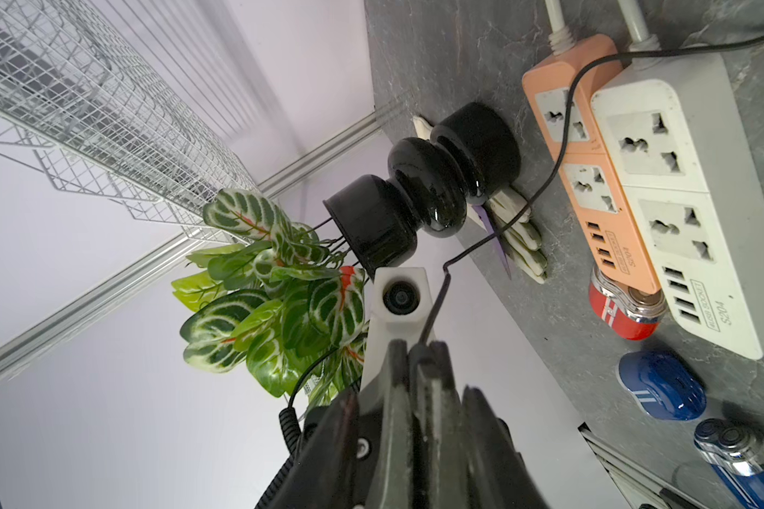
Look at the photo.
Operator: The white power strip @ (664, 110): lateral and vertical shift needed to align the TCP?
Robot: 11.5 cm to the right, 4.8 cm up
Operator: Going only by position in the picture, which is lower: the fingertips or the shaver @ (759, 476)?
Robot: the shaver @ (759, 476)
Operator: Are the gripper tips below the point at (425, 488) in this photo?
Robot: no
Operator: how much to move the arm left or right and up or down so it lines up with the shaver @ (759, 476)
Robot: 24.6 cm to the right, 18.8 cm down
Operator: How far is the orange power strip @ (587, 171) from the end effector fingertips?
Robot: 19.3 cm
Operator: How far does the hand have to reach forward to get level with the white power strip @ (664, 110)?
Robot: 10.5 cm
